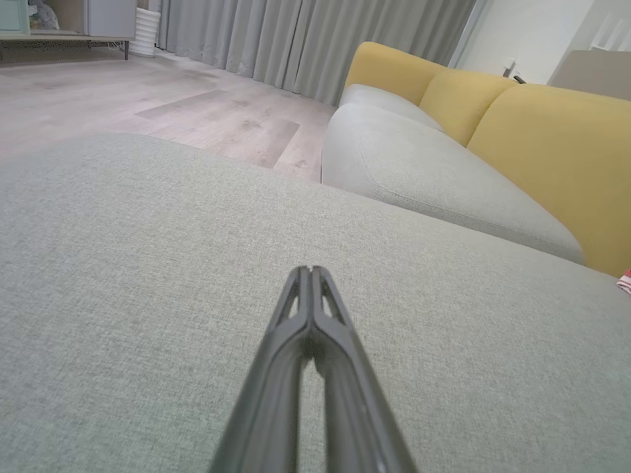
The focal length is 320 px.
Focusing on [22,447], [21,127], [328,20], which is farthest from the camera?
[328,20]

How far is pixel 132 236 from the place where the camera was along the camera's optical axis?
9.17 inches

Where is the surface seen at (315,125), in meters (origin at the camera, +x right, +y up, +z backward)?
(0.001, 0.849, -2.484)

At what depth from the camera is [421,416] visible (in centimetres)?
17.8

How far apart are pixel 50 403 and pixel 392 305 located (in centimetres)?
21.1

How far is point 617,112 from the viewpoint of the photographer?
0.843 meters

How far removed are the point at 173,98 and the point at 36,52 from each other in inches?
37.36

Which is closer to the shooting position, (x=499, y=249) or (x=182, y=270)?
(x=182, y=270)

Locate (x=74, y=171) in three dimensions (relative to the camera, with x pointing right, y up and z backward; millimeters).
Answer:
(-229, 62, -297)

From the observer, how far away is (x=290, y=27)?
320.4cm

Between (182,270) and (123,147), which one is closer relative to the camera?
(182,270)

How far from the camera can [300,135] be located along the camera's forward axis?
2.084 metres

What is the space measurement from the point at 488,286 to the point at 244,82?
3.345 m

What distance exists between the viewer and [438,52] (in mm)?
3216

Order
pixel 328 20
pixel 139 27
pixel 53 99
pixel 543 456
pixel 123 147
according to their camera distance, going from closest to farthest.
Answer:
pixel 543 456 → pixel 123 147 → pixel 53 99 → pixel 139 27 → pixel 328 20

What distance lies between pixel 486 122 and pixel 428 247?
1419 millimetres

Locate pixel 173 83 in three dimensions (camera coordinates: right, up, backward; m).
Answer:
(-0.992, 1.066, -2.234)

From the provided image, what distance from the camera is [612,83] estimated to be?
4.034 feet

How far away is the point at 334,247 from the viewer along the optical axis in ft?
0.961

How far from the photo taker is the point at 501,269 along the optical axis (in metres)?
0.355

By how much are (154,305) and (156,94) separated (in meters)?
2.121

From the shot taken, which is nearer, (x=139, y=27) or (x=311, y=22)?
(x=139, y=27)

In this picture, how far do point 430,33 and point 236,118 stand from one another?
91.50 inches
